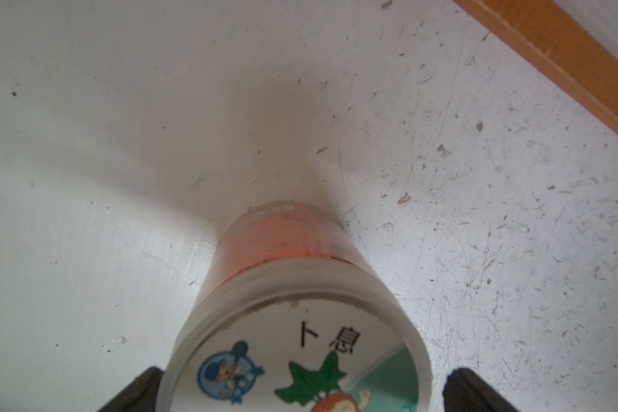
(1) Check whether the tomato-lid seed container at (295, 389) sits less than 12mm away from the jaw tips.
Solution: no
